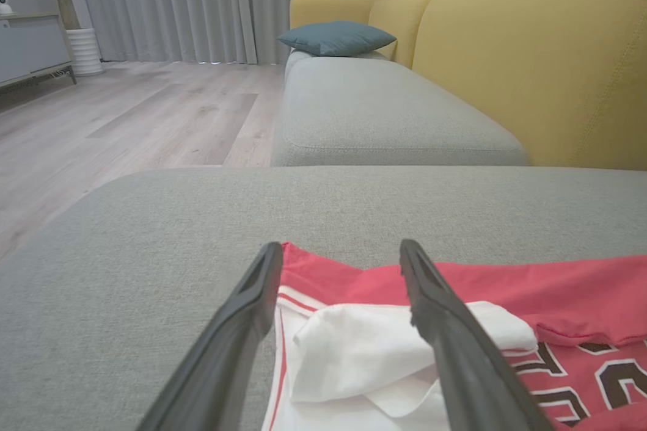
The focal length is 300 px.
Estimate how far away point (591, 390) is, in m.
0.17
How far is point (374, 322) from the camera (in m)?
0.16
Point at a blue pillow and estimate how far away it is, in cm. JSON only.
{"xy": [336, 38], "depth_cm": 146.1}
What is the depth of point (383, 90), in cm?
83.6
